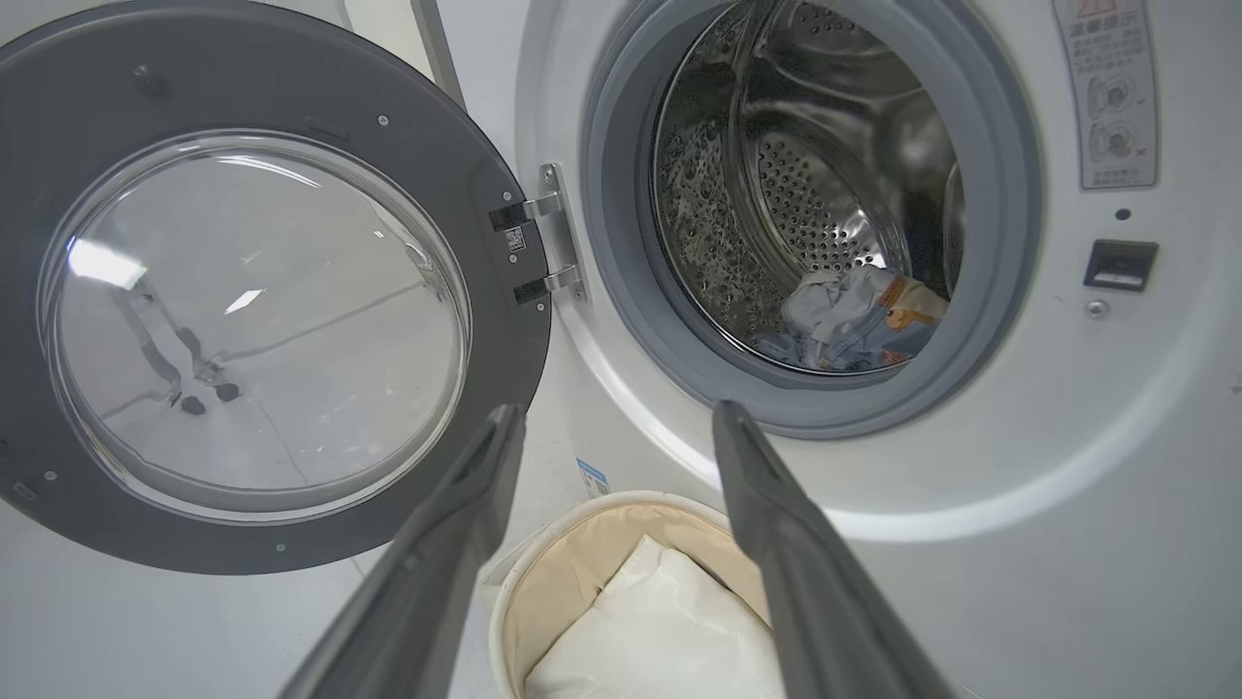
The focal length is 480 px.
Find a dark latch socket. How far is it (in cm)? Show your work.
Position in the image: (1122, 264)
Edge pixels: (1117, 289), (1123, 241)
Apparent span = sqrt((1123 - 1117)^2 + (289 - 241)^2) = 48 px
Real span ≈ 2.0 cm
Distance = focal length * real span / apparent span = 480 * 2.0 / 48 = 20.0 cm
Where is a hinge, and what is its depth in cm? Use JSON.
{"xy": [562, 239], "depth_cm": 45.1}
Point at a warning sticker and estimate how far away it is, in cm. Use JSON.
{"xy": [1105, 97], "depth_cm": 16.8}
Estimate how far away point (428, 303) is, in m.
0.39
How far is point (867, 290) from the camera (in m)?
0.41
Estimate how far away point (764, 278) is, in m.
0.64
